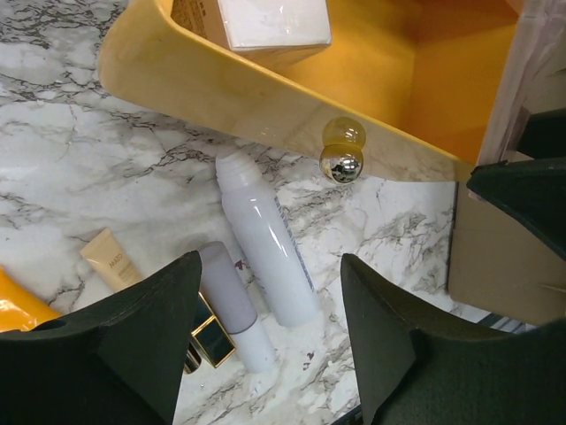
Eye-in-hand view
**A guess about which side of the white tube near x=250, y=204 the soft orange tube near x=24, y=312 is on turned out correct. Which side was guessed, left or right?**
left

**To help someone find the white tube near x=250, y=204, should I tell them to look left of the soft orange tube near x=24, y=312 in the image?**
no

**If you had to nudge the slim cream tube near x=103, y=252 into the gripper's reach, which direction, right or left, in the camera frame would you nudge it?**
right

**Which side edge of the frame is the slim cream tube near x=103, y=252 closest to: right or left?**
left

